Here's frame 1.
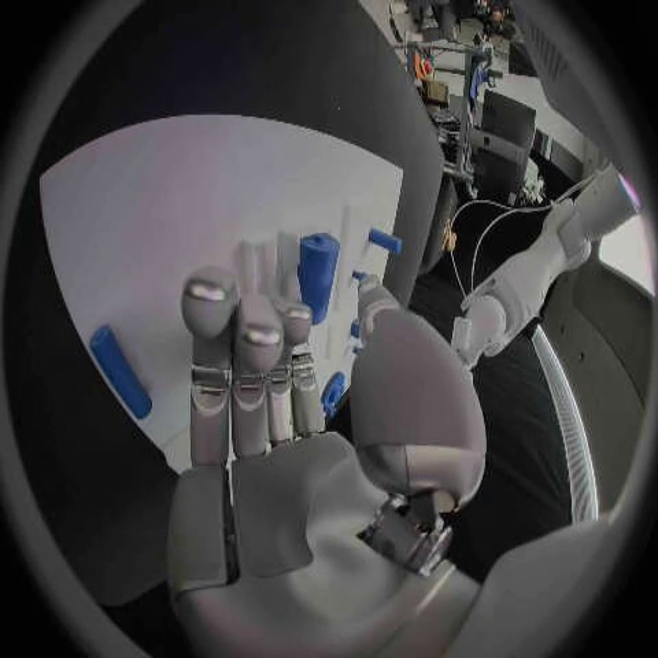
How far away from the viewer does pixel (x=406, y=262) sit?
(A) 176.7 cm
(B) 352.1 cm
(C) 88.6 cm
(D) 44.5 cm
D
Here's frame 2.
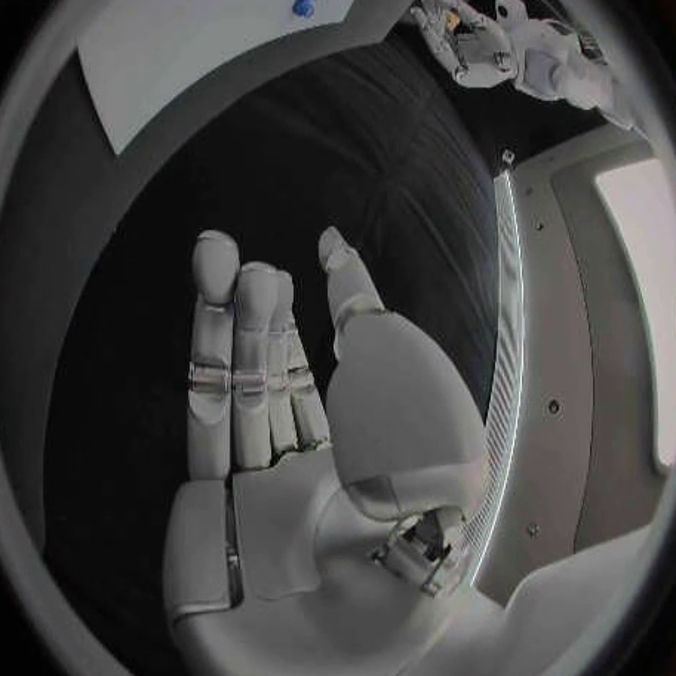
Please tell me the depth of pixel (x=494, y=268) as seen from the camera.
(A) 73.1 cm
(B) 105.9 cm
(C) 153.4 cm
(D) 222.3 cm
C
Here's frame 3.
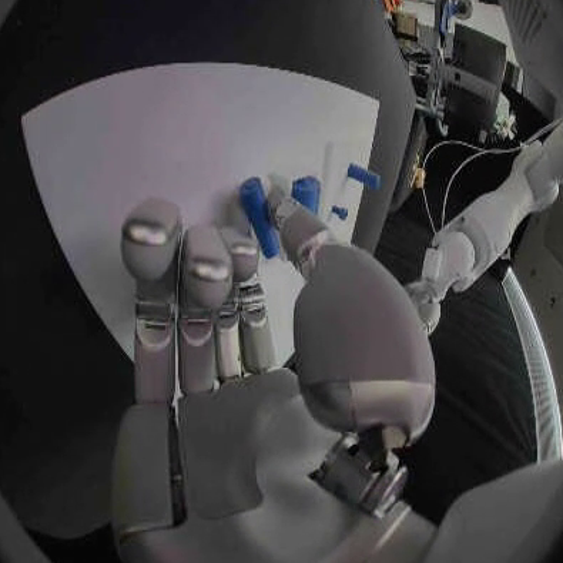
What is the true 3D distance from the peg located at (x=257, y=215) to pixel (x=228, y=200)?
2.3 cm.
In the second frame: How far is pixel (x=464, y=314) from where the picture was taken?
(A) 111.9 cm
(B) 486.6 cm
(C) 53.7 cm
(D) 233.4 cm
A
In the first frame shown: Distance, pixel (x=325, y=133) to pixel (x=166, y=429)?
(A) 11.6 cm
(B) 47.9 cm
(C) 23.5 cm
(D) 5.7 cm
C
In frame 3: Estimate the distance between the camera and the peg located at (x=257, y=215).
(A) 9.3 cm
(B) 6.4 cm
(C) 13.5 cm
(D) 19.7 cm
C
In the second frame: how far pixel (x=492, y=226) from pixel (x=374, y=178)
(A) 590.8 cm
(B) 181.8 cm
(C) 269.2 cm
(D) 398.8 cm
B
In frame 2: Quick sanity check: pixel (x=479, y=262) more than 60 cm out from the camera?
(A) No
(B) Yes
B
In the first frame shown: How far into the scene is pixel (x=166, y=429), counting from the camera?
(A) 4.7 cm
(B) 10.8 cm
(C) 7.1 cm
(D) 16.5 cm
B
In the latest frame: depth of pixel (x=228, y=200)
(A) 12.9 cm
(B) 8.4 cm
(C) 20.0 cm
A
